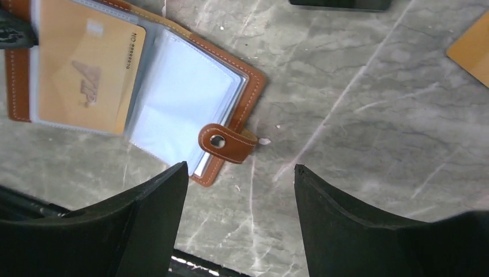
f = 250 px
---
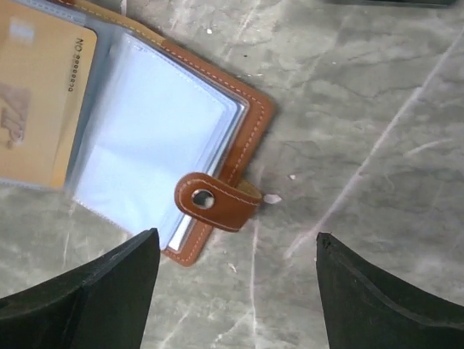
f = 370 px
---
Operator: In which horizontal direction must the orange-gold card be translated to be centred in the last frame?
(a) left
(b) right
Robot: b
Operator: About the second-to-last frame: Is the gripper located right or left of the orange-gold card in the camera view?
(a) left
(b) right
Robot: b
